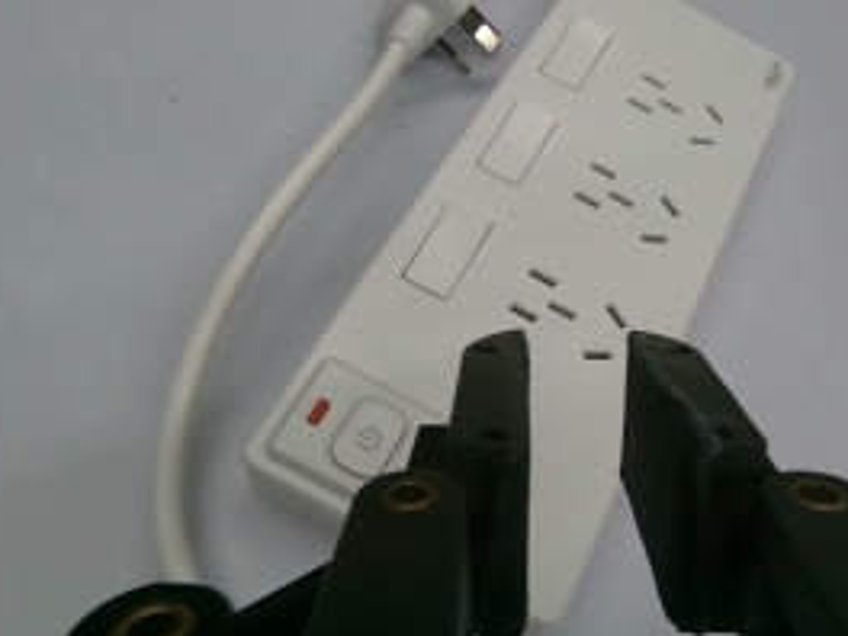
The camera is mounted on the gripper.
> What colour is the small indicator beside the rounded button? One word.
Red
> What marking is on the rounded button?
It has a power symbol, a broken circle with a short line at the gap.
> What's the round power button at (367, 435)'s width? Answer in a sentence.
The round power button at (367, 435) has a width of 13mm.
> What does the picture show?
A power strip with its cord and plug lies on a pale surface, with dark gripper jaws in front of it.
